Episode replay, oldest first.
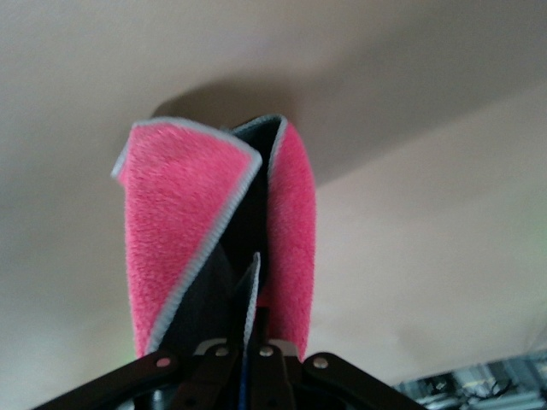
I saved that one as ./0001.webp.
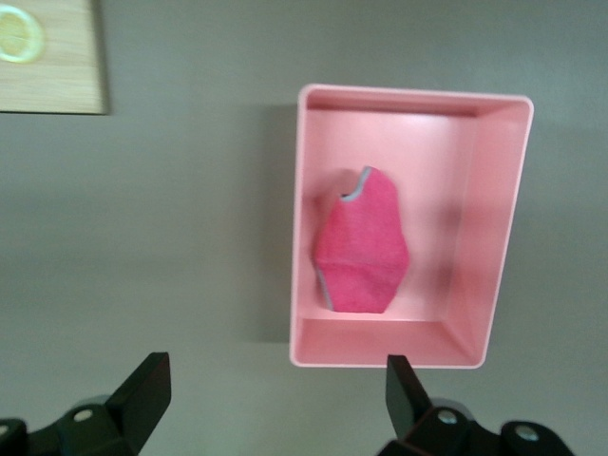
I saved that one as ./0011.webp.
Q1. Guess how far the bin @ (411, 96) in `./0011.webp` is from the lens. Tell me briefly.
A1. 39 centimeters, roughly.

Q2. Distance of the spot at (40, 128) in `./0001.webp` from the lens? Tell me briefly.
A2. Somewhere near 23 centimeters.

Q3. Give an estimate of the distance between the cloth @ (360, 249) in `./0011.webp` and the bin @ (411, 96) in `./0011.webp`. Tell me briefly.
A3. It comes to 19 centimeters.

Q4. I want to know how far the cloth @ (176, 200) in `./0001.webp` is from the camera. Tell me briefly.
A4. 17 centimeters.

